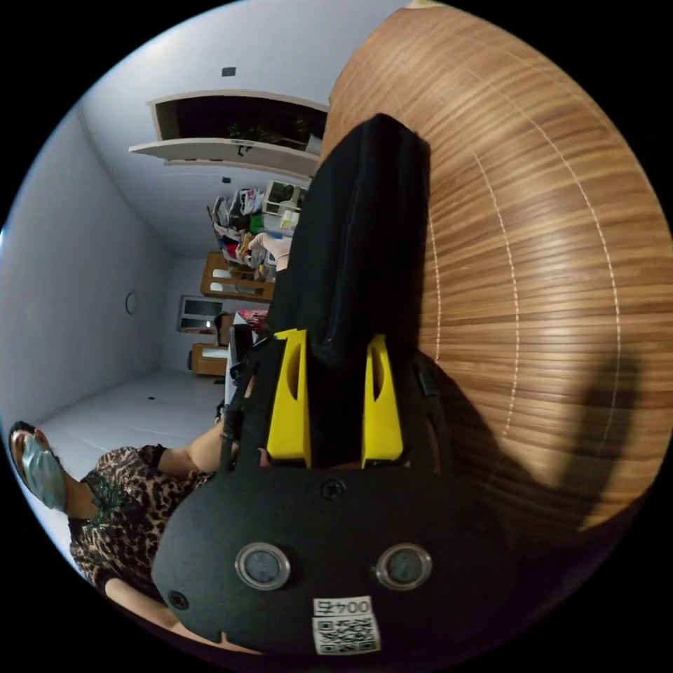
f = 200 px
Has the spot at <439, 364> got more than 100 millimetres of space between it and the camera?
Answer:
yes
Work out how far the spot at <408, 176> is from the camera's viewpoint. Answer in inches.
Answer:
It's roughly 5.1 inches from the lens.
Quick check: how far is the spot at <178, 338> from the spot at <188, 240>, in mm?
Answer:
Roughly 2568 millimetres.
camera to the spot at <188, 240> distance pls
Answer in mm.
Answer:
Depth: 3367 millimetres.
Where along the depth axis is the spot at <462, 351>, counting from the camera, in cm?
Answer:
It's about 12.1 centimetres away.
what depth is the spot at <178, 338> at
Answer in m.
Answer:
That's 4.311 metres.
